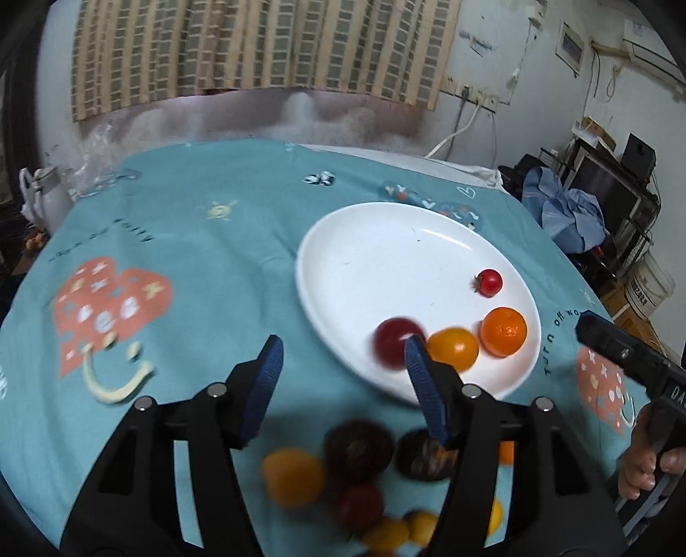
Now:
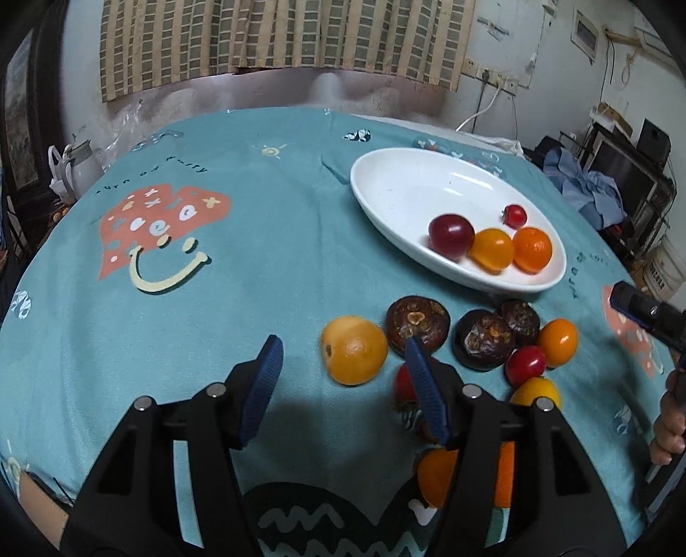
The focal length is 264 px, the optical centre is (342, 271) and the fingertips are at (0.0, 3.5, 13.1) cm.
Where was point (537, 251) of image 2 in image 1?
[509, 337]
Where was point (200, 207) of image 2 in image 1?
[141, 300]
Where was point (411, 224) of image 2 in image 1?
[365, 314]
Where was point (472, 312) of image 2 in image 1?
[420, 436]
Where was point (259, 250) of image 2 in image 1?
[200, 360]
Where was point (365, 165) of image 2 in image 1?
[317, 238]
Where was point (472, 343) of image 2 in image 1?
[417, 468]
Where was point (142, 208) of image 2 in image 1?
[89, 292]
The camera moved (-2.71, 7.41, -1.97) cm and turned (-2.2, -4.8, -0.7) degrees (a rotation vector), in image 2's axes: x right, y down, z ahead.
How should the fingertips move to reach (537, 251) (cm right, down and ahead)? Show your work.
In image 1: (509, 337)
Lens distortion: too large to triangulate
Depth by eye ~ 20.2 cm
Right of the camera ~ 18.6 cm
Down from the camera ~ -2.0 cm
From the fingertips = (right, down, depth) - fingertips = (18.6, -2.0, 20.2) - (0.0, 3.5, 13.1) = (18.6, -5.5, 7.1) cm
Between the fingers? no
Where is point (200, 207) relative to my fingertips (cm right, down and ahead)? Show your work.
In image 1: (141, 300)
Lens distortion: too large to triangulate
Depth by eye ~ 21.2 cm
Right of the camera ~ -13.1 cm
Down from the camera ~ -5.9 cm
From the fingertips = (right, down, depth) - fingertips = (-13.1, -5.9, 21.2) - (0.0, 3.5, 13.1) = (-13.1, -9.4, 8.1) cm
Between the fingers? no
